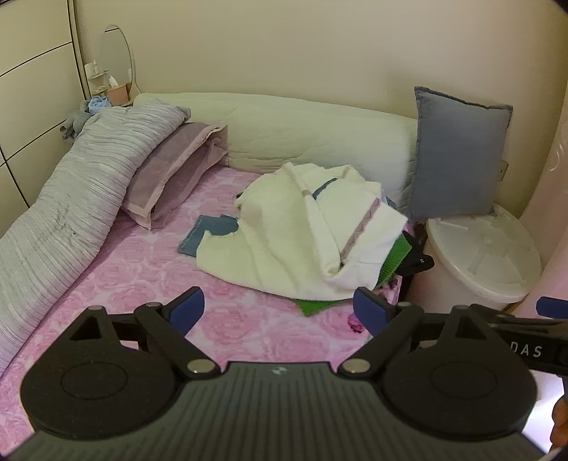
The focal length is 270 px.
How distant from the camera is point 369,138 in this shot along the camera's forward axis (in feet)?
2.60

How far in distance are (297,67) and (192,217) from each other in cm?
70.3

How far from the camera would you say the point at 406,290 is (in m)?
1.05

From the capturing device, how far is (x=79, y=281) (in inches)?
25.11

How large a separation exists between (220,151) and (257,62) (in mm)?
418

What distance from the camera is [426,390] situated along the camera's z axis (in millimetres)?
48

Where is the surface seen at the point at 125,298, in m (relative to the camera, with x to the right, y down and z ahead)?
(-0.424, 0.184, 0.628)

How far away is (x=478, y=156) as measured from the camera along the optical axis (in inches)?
26.06

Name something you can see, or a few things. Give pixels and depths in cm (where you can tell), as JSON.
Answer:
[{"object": "pink-covered bed", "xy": [149, 284], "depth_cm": 67.3}, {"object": "mirror", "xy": [119, 53]}]

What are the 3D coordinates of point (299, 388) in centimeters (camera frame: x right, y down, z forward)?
(0.5, 3.7, 5.5)

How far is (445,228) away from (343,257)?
0.45m

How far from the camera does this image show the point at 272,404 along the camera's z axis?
4.9 centimetres

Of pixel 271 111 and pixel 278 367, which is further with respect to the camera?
pixel 271 111

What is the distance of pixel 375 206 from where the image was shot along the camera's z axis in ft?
1.84

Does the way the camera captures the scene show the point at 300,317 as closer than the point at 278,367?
No

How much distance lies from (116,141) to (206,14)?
0.70m

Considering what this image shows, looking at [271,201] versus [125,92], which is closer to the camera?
[271,201]

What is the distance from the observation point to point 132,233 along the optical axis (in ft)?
2.68
